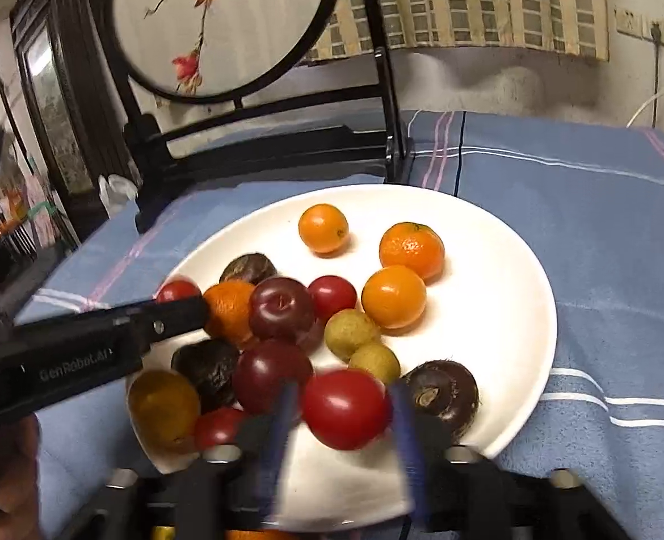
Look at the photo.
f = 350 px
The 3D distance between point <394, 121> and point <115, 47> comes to 37.1 cm.
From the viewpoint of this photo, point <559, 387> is 14.1 cm away.
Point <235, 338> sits 19.9 cm from the camera.
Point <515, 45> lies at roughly 60.9 cm from the camera.
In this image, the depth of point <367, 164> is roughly 40.9 cm.
